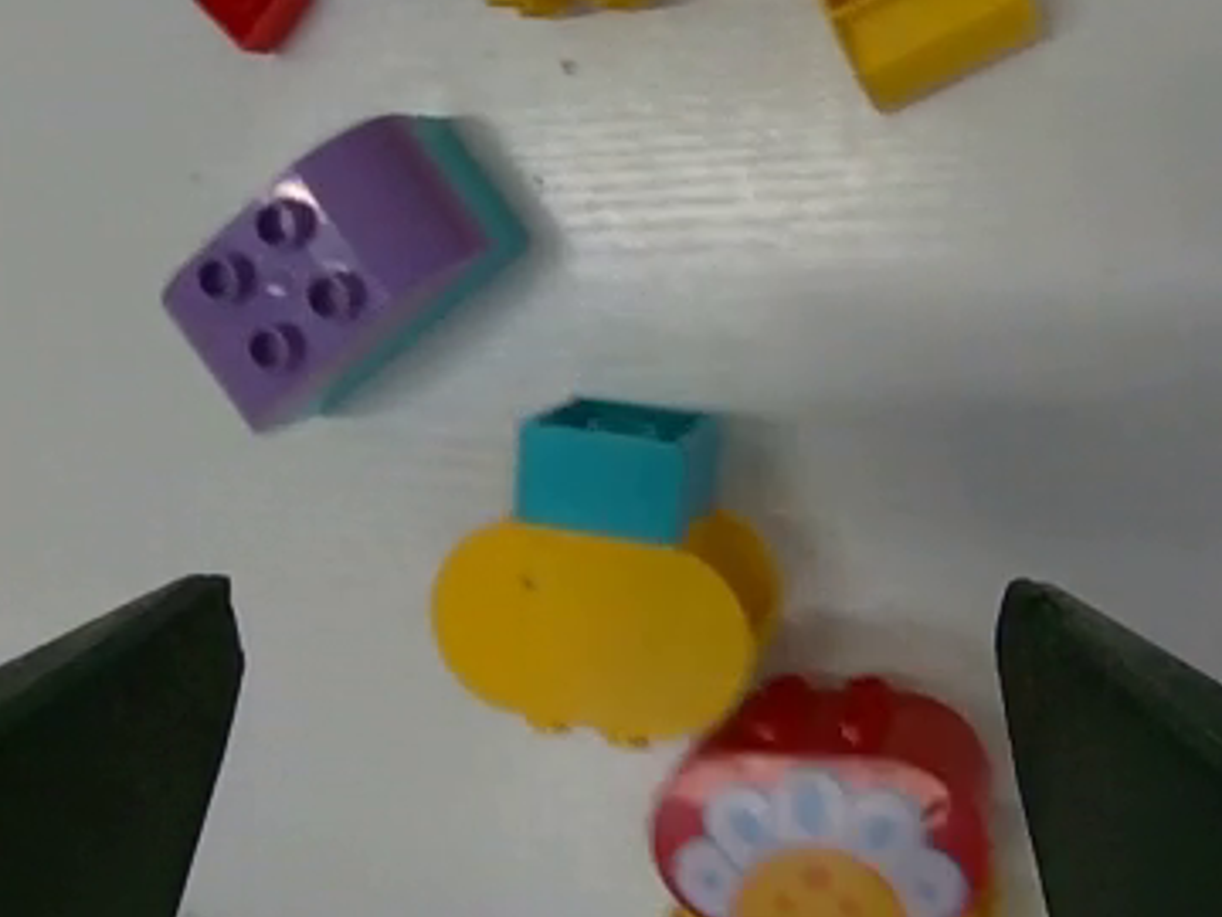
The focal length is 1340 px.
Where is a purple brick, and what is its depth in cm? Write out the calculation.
Position in the image: (358, 236)
Endpoints: (211, 371), (433, 167)
Size in pixels = sqrt((433 - 211)^2 + (371 - 167)^2) = 301 px
Actual size ≈ 5.7 cm
Distance from the camera = focal length * actual size / size in pixels = 1340 * 5.7 / 301 = 25.4 cm
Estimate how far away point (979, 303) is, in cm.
24.9
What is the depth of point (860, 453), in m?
0.259
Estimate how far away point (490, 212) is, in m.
0.258
